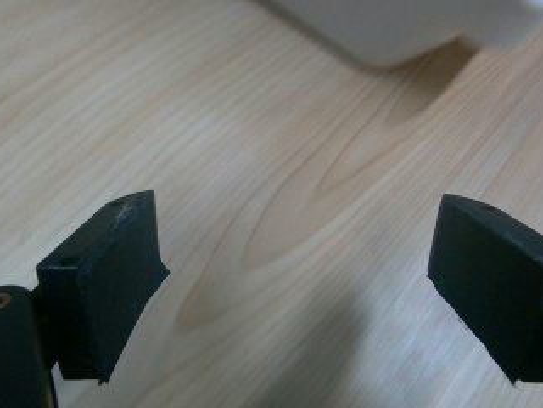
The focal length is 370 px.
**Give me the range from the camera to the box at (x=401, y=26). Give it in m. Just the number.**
0.146

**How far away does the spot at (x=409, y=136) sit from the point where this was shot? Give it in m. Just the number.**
0.160

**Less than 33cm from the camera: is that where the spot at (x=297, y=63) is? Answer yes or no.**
yes

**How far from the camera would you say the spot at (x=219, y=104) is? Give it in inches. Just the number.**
6.2

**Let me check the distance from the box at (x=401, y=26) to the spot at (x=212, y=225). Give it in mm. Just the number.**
107

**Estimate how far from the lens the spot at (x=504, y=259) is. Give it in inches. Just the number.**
2.8

